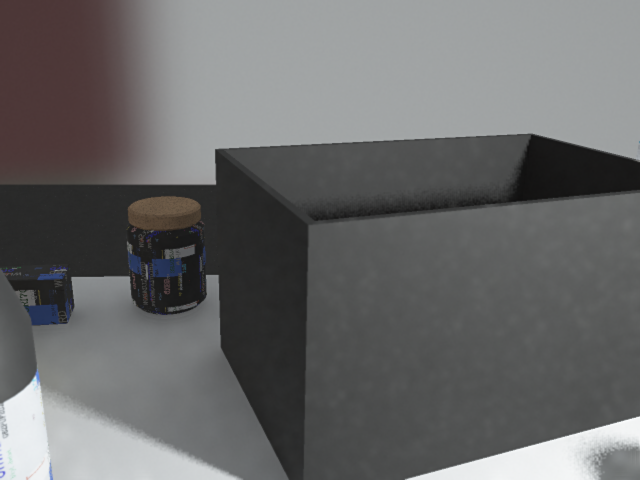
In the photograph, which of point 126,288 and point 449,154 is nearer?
point 449,154

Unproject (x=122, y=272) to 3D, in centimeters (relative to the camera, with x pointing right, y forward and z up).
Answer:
(-98.6, 316.8, -16.2)

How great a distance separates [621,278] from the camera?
1.329 ft

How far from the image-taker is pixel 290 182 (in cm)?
51.0

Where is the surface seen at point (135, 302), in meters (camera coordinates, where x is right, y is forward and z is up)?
(-0.174, 0.598, -0.059)

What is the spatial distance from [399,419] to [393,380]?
0.03 metres

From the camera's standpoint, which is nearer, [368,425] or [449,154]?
[368,425]

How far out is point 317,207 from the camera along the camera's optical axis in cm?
52.6

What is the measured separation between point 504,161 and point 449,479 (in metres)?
0.31

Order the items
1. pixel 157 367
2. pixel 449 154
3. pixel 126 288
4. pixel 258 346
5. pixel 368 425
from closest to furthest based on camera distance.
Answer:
pixel 368 425
pixel 258 346
pixel 157 367
pixel 449 154
pixel 126 288

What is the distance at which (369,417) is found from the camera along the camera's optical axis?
1.188ft

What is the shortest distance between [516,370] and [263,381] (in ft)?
0.53

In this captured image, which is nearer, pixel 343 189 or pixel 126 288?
pixel 343 189

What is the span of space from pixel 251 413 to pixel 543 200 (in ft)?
0.80

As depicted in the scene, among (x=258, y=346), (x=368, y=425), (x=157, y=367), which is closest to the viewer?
(x=368, y=425)

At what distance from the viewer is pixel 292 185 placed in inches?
20.14

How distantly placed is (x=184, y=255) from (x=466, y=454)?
304 millimetres

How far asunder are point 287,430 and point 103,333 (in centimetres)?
25.0

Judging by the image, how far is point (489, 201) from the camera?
59.1 centimetres

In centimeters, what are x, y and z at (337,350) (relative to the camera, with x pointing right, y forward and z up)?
(0.9, 33.9, -5.9)

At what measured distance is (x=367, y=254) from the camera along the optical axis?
1.073 feet

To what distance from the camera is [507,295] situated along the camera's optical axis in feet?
1.22

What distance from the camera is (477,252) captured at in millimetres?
354
